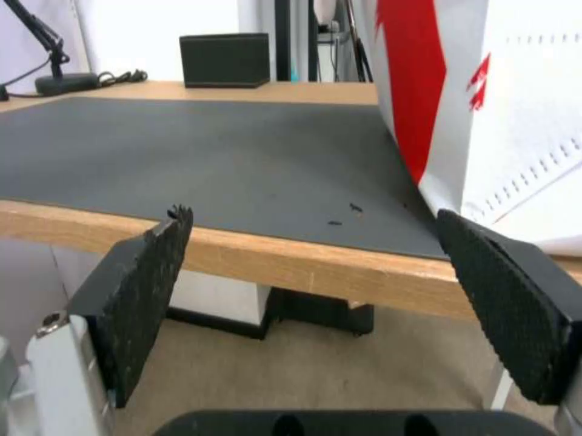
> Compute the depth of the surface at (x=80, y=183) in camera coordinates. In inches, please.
It's about 12.9 inches away.
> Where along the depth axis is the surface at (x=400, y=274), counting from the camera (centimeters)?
20.6 centimeters, roughly.
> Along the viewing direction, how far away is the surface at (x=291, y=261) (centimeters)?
It's about 22.5 centimeters away.
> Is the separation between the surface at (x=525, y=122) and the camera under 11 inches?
Yes.
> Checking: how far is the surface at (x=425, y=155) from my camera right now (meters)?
Roughly 0.222 meters from the viewpoint.
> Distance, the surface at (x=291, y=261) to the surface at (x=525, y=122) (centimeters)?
approx 16.6 centimeters
